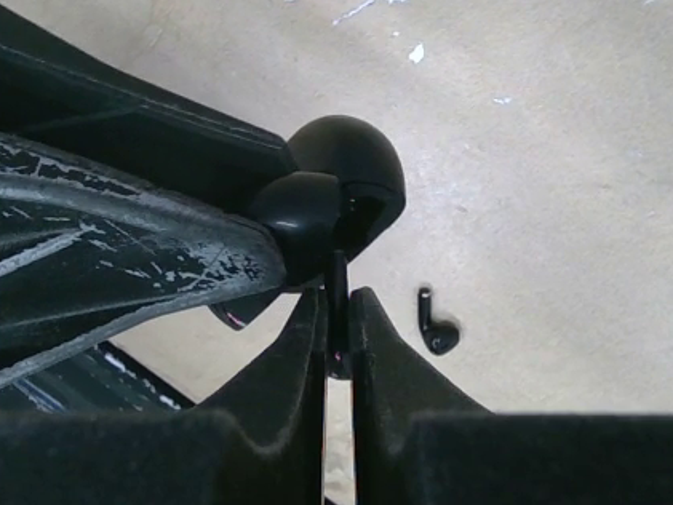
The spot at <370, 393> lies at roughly 0.08 m from the camera.
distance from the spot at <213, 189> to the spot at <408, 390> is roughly 0.06 m
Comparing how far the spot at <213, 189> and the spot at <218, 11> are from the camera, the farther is the spot at <218, 11>.
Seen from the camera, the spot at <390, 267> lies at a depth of 0.29 m.
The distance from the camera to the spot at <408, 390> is 0.08 m.
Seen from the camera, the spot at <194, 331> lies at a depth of 0.33 m.
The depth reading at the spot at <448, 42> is 0.23 m.
